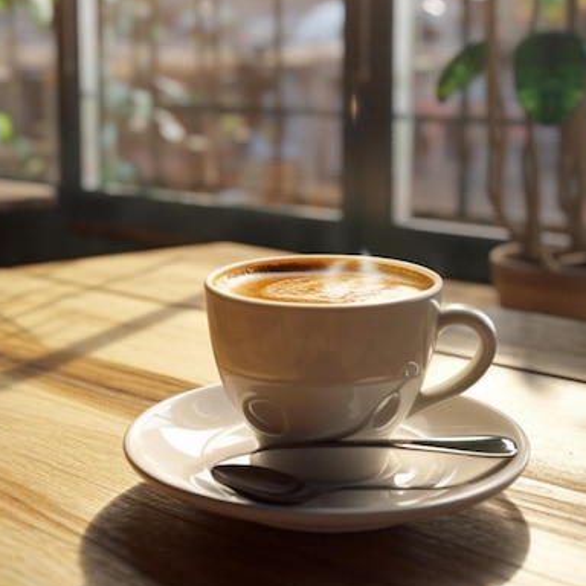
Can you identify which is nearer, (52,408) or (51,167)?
(52,408)

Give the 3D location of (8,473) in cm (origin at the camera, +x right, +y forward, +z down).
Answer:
(-16, 66, 10)

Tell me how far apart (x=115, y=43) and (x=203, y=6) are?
1.07ft

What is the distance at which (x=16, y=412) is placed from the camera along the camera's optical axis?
773 mm

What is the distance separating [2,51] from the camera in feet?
12.7

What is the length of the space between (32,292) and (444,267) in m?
1.65

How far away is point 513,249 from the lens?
223 centimetres

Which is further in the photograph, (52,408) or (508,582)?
(52,408)

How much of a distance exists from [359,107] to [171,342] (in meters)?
1.83

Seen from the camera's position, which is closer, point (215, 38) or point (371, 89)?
point (371, 89)

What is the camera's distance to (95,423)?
29.5 inches

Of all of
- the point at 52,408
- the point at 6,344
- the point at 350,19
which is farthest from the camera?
the point at 350,19

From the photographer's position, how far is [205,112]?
134 inches

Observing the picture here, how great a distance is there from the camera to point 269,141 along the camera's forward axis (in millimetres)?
3275

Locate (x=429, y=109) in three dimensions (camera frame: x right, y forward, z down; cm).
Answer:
(33, 283, -45)

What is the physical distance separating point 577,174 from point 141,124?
172 cm

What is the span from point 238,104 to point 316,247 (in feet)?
2.06

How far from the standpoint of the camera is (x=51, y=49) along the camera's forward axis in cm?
359

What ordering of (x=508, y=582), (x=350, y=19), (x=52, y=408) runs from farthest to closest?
(x=350, y=19), (x=52, y=408), (x=508, y=582)

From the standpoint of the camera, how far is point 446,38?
280 cm

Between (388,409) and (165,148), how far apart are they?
296 centimetres

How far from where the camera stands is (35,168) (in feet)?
12.4

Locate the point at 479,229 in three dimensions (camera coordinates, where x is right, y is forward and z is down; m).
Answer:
(0.43, 2.71, -0.15)
